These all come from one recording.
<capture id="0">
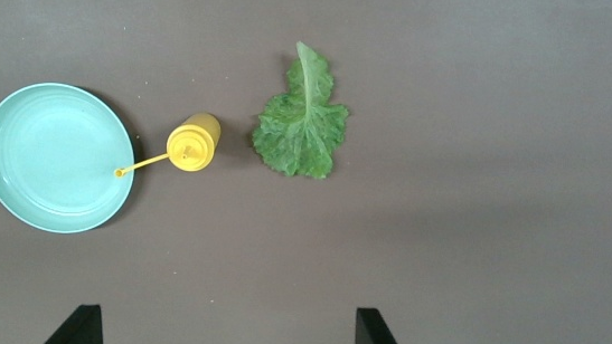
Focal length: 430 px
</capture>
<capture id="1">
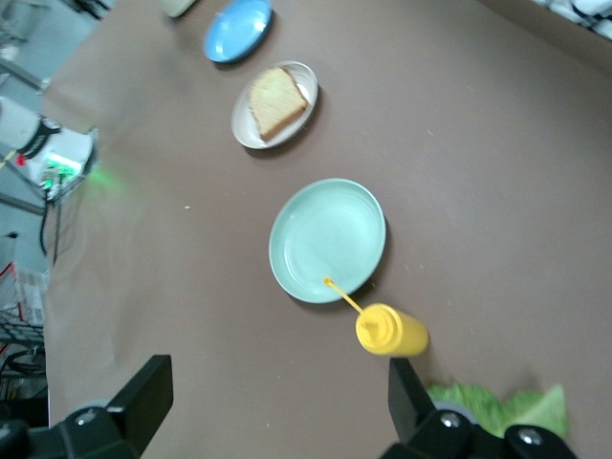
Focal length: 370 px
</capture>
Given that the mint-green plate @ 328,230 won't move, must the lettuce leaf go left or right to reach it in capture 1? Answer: Left.
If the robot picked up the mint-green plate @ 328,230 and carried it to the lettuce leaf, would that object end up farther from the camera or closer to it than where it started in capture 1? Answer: Closer.
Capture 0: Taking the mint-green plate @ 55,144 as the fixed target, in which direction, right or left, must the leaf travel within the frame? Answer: Left.
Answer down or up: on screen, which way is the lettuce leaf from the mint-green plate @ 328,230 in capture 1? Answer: Down.
